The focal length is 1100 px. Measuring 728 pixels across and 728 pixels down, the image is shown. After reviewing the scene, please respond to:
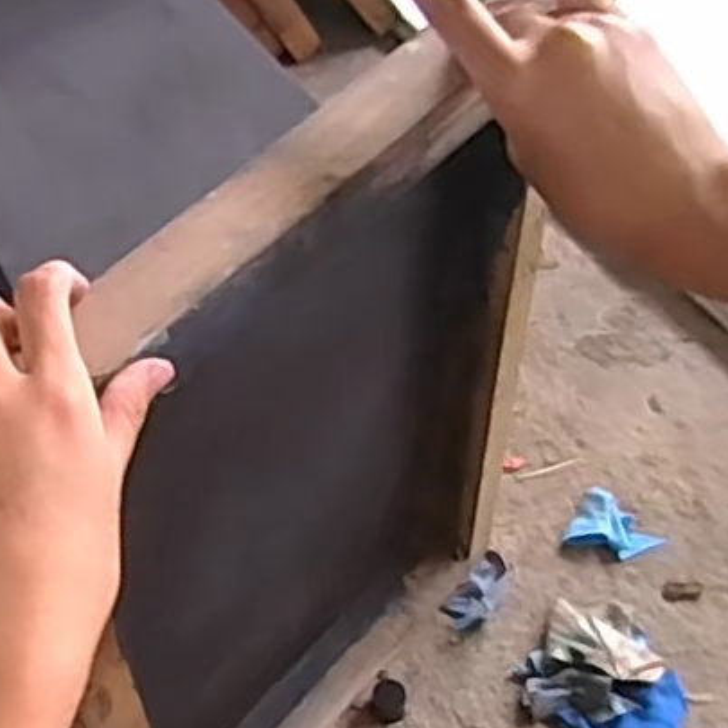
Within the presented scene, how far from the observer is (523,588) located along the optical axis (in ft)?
2.750

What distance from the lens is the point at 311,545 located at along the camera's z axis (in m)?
0.706

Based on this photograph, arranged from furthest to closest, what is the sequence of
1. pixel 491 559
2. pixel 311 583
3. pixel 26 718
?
pixel 491 559 > pixel 311 583 > pixel 26 718

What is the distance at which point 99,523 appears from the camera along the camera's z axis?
12.59 inches

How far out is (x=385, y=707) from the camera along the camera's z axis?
76.0cm

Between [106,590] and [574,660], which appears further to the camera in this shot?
[574,660]

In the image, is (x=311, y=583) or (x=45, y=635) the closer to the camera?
(x=45, y=635)

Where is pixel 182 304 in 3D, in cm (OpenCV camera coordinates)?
(-6.4, -2.0, 38.3)

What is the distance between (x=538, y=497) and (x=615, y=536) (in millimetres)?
70

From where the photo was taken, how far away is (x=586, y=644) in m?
0.781

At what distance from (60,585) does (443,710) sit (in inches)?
20.75

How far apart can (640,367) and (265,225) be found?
636 mm

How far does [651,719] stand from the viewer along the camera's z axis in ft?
2.472

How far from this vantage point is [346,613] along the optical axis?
75.9 cm

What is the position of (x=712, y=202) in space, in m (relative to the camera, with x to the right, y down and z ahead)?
(0.114, -0.052, 0.395)

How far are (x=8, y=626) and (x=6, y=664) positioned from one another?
0.011 meters

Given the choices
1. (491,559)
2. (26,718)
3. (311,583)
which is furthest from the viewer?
(491,559)

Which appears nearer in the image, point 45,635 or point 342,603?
point 45,635

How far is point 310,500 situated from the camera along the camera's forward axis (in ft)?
2.292

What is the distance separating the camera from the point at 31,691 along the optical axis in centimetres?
28.0

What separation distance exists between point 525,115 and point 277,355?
264mm

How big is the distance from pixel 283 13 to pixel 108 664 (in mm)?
912

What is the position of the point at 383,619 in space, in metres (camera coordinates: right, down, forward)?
(0.013, 0.184, 0.784)
